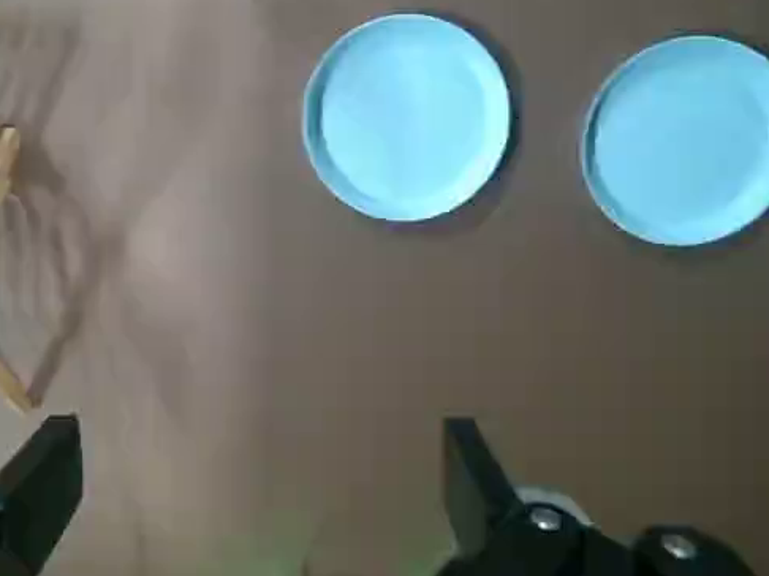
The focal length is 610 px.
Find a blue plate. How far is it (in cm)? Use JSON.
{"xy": [409, 114], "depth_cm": 56.7}
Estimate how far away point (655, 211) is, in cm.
56.3
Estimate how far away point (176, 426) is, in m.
0.640
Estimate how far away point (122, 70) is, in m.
0.582
